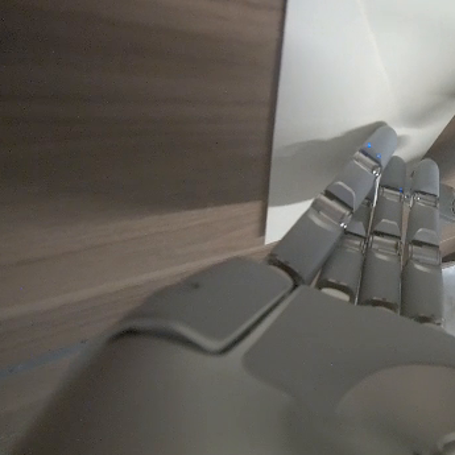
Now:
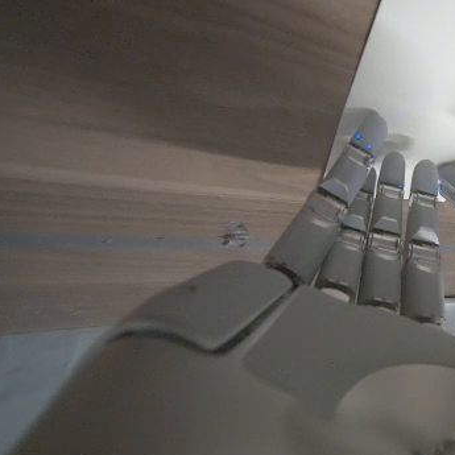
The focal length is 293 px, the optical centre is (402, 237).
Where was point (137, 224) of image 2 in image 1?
[80, 320]
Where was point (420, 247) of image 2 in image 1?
moved
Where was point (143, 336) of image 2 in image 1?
on the gripper
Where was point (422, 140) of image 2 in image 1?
hidden
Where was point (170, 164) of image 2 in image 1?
[104, 255]
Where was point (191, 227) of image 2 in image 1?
hidden
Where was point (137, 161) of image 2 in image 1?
[64, 264]
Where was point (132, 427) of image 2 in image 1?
on the gripper
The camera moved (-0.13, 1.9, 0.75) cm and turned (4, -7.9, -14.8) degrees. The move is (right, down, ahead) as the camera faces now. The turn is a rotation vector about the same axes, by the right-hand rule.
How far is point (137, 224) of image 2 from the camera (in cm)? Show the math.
Match in image 1: (80, 320)
Lens distortion: small, but non-square pixels can throw off triangulation
Estimated depth: about 19.0 cm
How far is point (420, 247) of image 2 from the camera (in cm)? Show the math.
Match in image 1: it moved, so can't triangulate
Estimated depth: about 12.3 cm
